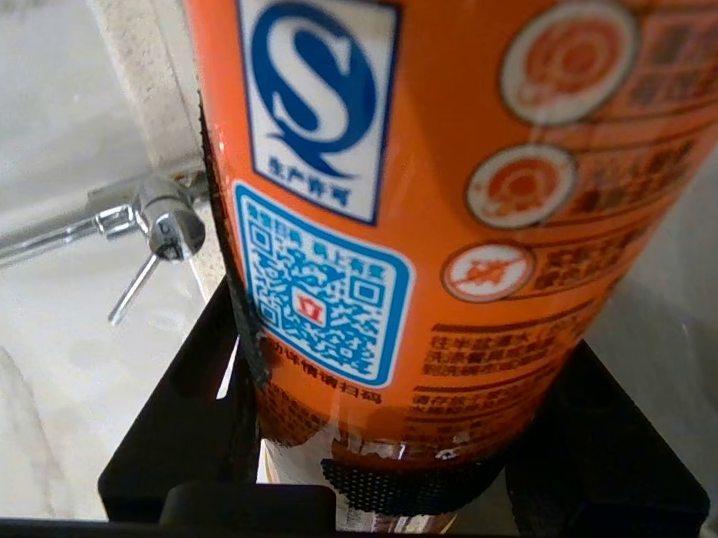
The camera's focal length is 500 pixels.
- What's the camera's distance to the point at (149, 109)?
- 0.44 m or so.
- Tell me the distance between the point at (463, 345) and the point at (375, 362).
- 0.01 m
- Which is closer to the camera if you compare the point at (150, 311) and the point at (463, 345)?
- It looks like the point at (463, 345) is nearer.
